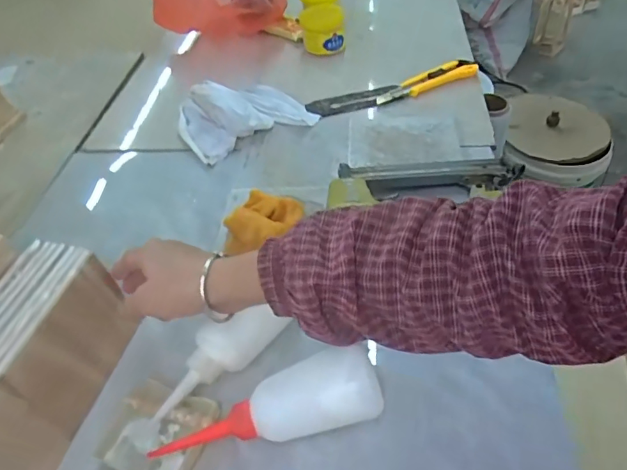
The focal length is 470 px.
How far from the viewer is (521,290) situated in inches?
10.51

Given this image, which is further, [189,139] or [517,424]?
[189,139]

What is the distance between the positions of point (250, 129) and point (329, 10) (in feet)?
0.972

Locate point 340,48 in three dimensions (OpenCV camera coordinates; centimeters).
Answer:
(5.1, -34.0, 84.7)

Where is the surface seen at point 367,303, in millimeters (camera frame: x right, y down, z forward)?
(39, 47, 329)

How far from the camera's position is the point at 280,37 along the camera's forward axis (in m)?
0.892

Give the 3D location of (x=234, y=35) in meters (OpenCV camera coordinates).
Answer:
(-0.150, -0.388, 0.921)

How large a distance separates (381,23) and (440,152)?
16.54 inches

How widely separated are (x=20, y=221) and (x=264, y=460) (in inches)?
17.37

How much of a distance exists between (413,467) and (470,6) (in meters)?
1.928

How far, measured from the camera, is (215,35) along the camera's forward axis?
0.932 metres

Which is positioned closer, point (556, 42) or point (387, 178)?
point (387, 178)

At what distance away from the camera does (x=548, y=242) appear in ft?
0.815

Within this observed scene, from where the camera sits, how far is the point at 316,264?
0.319 meters

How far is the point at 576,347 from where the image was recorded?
0.868 ft

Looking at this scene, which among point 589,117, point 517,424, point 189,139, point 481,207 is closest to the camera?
point 481,207

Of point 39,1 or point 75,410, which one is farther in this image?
point 39,1

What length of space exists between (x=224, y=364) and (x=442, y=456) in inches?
7.62

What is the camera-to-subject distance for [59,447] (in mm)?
422

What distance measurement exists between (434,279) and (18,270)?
0.349 metres

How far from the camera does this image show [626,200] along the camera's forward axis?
0.772ft

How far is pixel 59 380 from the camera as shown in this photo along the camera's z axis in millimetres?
405

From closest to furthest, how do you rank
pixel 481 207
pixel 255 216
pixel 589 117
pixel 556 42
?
pixel 481 207 < pixel 255 216 < pixel 589 117 < pixel 556 42
